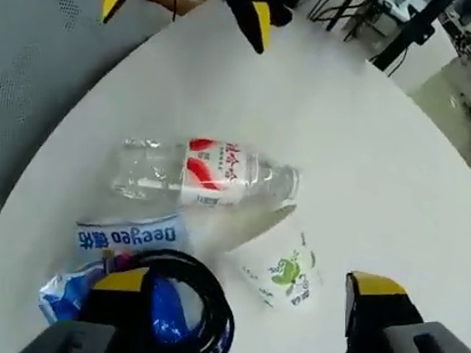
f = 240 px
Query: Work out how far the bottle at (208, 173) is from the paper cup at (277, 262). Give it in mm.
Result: Approx. 83 mm.
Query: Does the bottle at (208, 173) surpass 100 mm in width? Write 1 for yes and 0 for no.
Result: 0
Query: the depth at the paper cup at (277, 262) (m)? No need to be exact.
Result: Approx. 0.16 m.
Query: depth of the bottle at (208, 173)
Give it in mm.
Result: Approx. 179 mm.
